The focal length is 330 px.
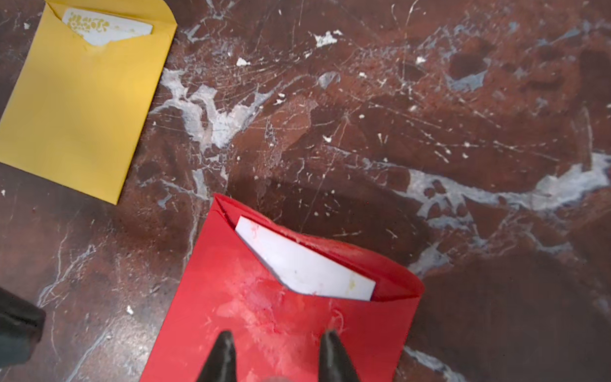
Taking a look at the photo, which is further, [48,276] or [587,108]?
[48,276]

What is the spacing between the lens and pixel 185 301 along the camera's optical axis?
0.18 meters

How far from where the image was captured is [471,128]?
17.1 centimetres

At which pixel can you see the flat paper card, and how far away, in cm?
(304, 266), 16.9 cm

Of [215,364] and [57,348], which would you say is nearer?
[215,364]

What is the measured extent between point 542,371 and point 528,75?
124 millimetres

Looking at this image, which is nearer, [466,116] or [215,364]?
[215,364]

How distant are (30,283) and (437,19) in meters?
0.27

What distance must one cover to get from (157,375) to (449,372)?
0.14m

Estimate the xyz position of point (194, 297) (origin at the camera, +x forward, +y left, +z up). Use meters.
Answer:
(0.175, 0.059, -0.051)

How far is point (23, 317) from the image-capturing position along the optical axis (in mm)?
109

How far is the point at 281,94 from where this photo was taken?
0.18 metres

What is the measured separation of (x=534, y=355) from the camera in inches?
6.24

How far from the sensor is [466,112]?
172mm

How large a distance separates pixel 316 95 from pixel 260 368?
0.443 ft

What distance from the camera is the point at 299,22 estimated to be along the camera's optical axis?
0.618 feet

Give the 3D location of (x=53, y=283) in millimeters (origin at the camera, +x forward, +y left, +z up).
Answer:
(190, 150, -50)

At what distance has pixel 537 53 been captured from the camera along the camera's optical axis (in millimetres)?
171

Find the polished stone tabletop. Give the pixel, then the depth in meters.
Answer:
[479, 61], 0.174 meters

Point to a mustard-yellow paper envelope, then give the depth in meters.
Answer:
(79, 98), 0.199 meters
